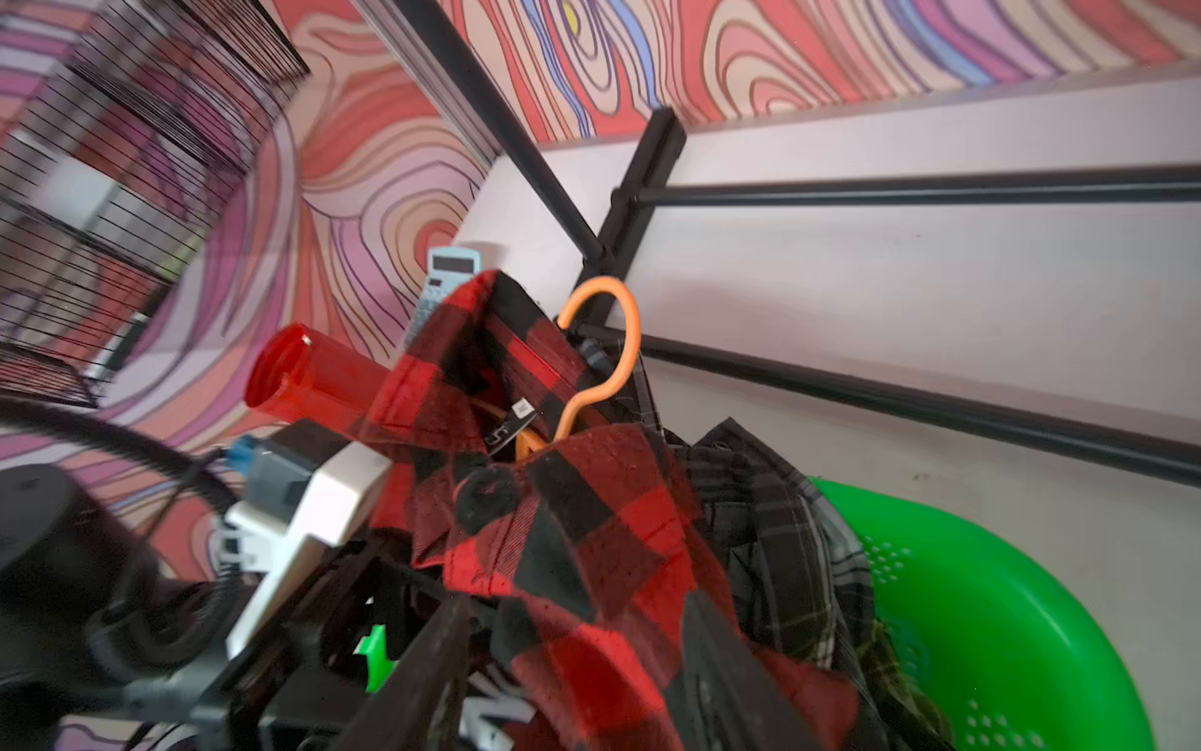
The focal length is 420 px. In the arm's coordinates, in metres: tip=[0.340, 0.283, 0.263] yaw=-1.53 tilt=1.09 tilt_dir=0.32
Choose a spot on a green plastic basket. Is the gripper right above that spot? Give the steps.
Green plastic basket: at (986, 603)
Where the gripper would land: (763, 645)
Gap right in the image ≈ 0.105 m
Gap up in the image ≈ 0.013 m
Image right, in the arm's axes = (cos(yaw), sin(yaw)) = (cos(-1.53), sin(-1.53)) = (0.041, -0.999)
Image up, in the arm's axes = (-sin(yaw), cos(yaw)) = (0.999, 0.041)
Move = gap right · image right + gap up · image up = 0.105 · (0.041, -0.999) + 0.013 · (0.999, 0.041) = (0.017, -0.104) m
Goal = tip + move = (0.340, 0.283) + (0.017, -0.104) = (0.357, 0.179) m
Distance to move = √(0.017² + (-0.104)²) = 0.105 m
Lined up (within 0.02 m)? 0.105 ≥ 0.02, so no
